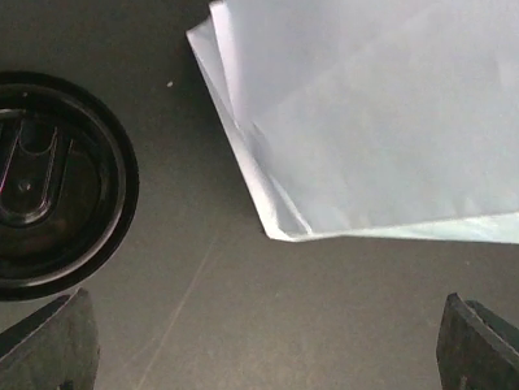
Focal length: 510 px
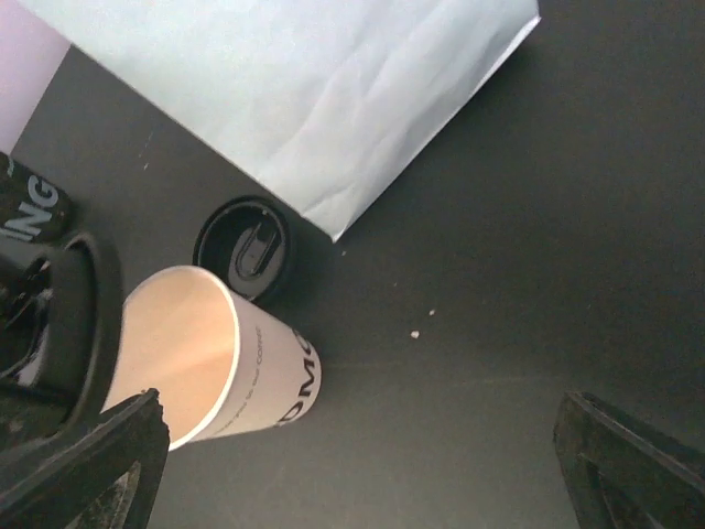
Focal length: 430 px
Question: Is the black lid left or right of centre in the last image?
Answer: left

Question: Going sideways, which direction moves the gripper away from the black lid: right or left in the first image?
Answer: right

